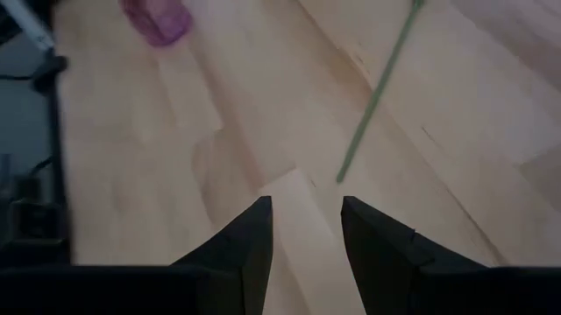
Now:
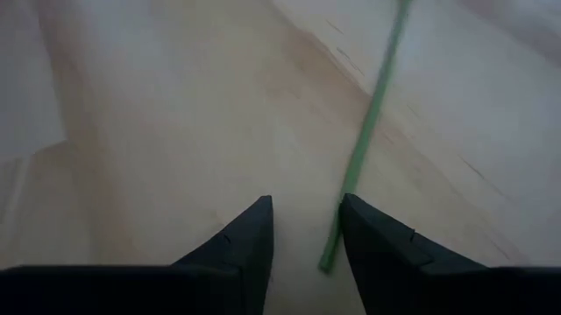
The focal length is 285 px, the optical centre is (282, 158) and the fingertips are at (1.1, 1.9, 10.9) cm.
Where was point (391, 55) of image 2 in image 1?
[396, 54]
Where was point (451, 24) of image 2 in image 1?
[447, 24]
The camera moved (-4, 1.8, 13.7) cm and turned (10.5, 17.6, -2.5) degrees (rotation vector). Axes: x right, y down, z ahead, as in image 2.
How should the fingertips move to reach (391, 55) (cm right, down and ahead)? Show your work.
Match in image 1: (396, 54)
Lens distortion: small
With the camera's turn undone = (396, 54) rotated by (-10.5, -17.6, 2.5) degrees = (303, 118)
Disparity in x = 303 − 391 = -88 px
Pixels from centre = 303 − 282 = 21 px
Depth = (focal length × move right − pixels from centre × move ahead) ÷ disparity = (285 × (-4) − 21 × 13.7) ÷ (-88) = (-1140 − 287.7) ÷ (-88) = -1427.7 ÷ (-88) = 16.2 cm
Right of the camera = (x − centre x) × depth ÷ focal length = (391 − 282) × 16.2 ÷ 285 = 6.2 cm
Down from the camera = (y − centre y) × depth ÷ focal length = (55 − 158) × 16.2 ÷ 285 = -5.9 cm
From the fingertips = (right, down, depth) − fingertips = (6.2, -5.9, 16.2) − (1.1, 1.9, 10.9) = (5.1, -7.8, 5.3) cm
Is that point where the fingertips would close? no
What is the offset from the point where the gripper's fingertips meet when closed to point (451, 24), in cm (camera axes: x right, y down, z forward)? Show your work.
Match in image 1: (447, 24)
Lens distortion: small
With the camera's turn undone = (447, 24) rotated by (-10.5, -17.6, 2.5) degrees = (342, 99)
Disparity in x = 342 − 451 = -109 px
Pixels from centre = 342 − 282 = 60 px
Depth = (focal length × move right − pixels from centre × move ahead) ÷ disparity = (285 × (-4) − 60 × 13.7) ÷ (-109) = (-1140 − 822) ÷ (-109) = -1962 ÷ (-109) = 18.0 cm
Right of the camera ≈ 10.8 cm
Down from the camera ≈ -8.6 cm
From the fingertips = (right, down, depth) − fingertips = (10.8, -8.6, 18.0) − (1.1, 1.9, 10.9) = (9.7, -10.5, 7.1) cm
Is that point where the fingertips would close? no
